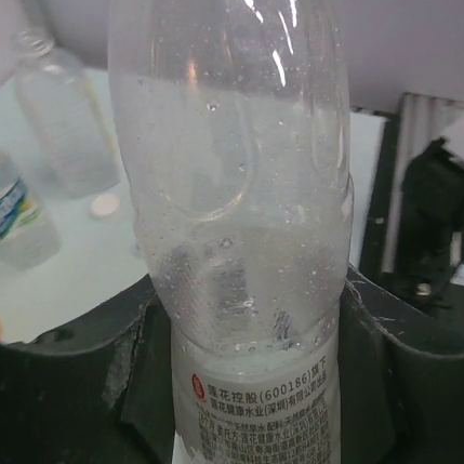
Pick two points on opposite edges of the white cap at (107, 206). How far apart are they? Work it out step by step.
Actual span ≈ 4.2 cm
Edges: (90, 206), (119, 206)
Span in pixels = 119 - 90 = 29 px
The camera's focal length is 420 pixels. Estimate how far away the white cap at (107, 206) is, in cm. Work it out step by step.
Distance from the camera = focal length · actual span / span in pixels = 420 · 4.2 / 29 = 60.8 cm
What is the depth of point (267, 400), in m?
0.09
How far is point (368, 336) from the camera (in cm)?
8.1
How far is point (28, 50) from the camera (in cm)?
47.3
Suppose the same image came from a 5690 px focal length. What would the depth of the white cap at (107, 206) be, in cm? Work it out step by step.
Distance from the camera = focal length · actual span / span in pixels = 5690 · 4.2 / 29 = 824.1 cm
